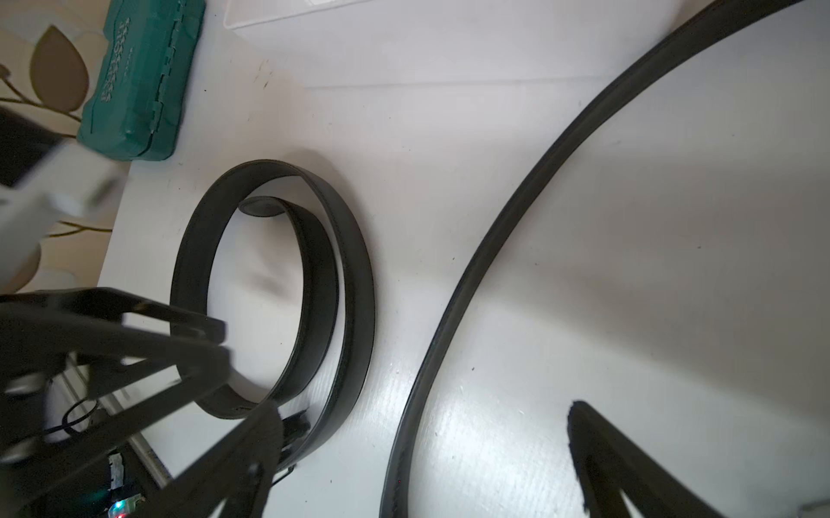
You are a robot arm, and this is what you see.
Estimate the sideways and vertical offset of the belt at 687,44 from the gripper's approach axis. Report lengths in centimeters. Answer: 13.8 centimeters right, 11.2 centimeters up.
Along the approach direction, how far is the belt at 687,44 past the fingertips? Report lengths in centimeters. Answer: ~11.8 centimeters.
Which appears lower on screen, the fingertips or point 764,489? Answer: Point 764,489.
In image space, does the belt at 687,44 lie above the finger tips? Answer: Yes.
